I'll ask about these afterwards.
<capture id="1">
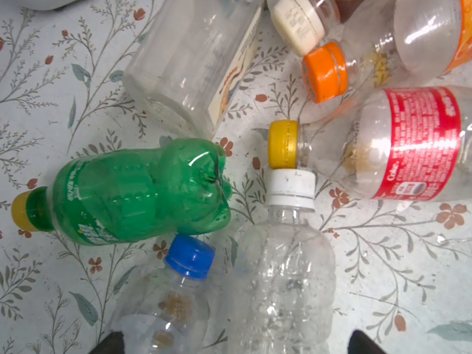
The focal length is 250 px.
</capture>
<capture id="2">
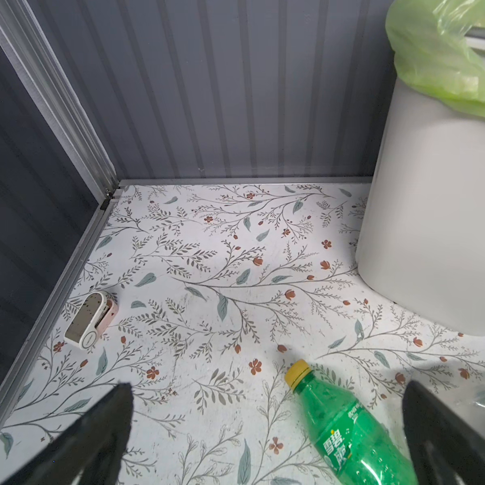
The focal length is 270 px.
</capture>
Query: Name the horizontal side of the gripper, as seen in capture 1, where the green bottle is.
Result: Left.
